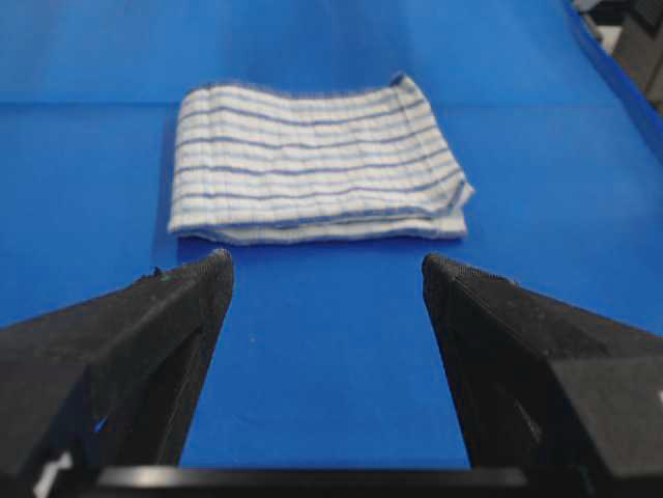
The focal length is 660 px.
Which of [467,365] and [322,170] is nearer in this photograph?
[467,365]

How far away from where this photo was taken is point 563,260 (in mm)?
399

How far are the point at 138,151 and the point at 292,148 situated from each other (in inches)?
4.12

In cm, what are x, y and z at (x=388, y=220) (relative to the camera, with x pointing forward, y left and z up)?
(40.4, -4.2, 1.5)

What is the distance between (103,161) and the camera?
437 mm

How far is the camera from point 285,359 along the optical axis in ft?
1.10

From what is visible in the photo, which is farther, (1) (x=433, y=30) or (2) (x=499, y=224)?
(1) (x=433, y=30)

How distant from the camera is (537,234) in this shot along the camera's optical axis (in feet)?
1.36

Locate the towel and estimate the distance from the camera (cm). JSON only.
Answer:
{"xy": [316, 160], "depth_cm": 43.9}

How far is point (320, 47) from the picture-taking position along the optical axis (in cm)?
56.2

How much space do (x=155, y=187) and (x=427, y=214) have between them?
172mm

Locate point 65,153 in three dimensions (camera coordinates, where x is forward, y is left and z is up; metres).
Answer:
(0.440, 0.170, 0.062)

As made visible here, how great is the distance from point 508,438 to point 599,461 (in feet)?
0.14

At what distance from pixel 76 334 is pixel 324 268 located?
284 millimetres

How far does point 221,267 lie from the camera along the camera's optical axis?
6.01 inches

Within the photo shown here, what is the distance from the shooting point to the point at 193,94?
45.8 centimetres

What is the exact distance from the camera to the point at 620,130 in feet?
1.64

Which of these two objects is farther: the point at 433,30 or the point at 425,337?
the point at 433,30
